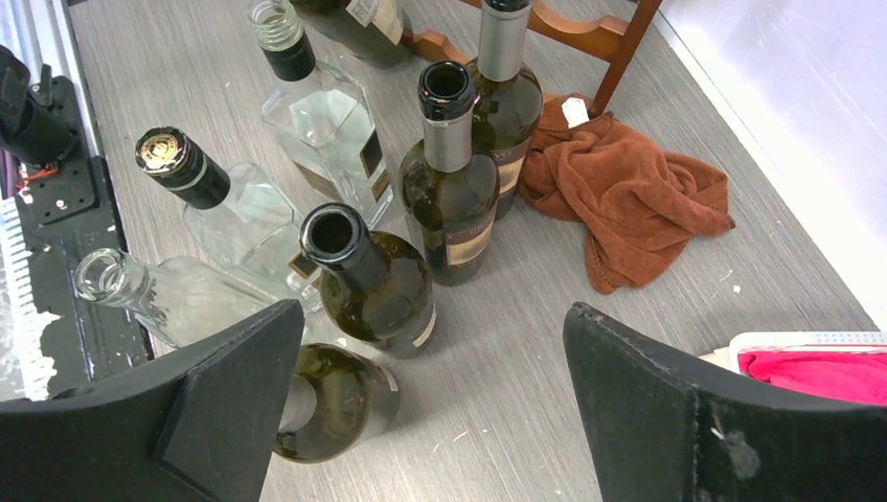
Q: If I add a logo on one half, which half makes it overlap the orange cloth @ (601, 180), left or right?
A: Right
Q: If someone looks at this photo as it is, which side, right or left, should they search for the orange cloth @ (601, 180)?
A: Right
